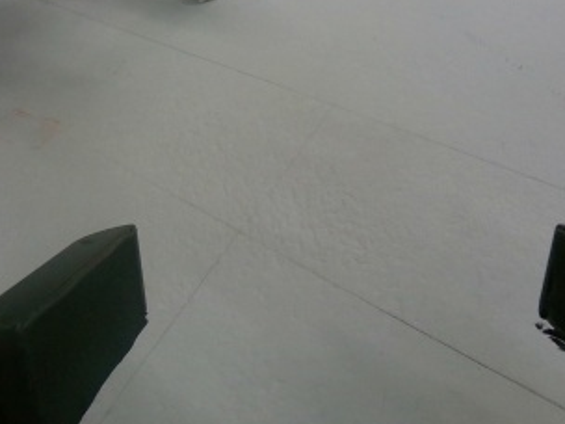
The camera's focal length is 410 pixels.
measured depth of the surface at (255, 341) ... 17.5 centimetres
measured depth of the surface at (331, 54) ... 25.4 centimetres
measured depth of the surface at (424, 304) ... 17.0 centimetres
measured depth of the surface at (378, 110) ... 22.5 centimetres
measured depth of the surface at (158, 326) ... 18.6 centimetres
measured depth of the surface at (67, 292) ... 6.6 centimetres
